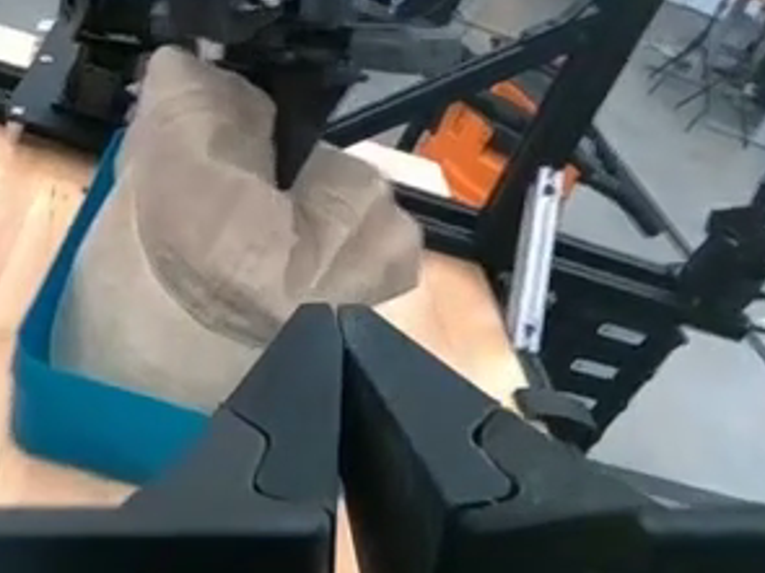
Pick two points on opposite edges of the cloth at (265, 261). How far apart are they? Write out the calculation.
True span: about 16.0 cm
Opposite edges: (105, 202), (375, 302)
Span in pixels = sqrt((375 - 105)^2 + (302 - 202)^2) = 288 px
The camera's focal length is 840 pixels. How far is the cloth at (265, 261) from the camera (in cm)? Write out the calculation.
Distance from the camera = focal length * true span / span in pixels = 840 * 16.0 / 288 = 46.7 cm
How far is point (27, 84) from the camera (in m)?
0.693
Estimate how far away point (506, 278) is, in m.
0.746
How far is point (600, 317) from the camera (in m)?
0.774
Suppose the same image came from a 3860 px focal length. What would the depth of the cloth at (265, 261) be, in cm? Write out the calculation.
Distance from the camera = focal length * true span / span in pixels = 3860 * 16.0 / 288 = 214.4 cm
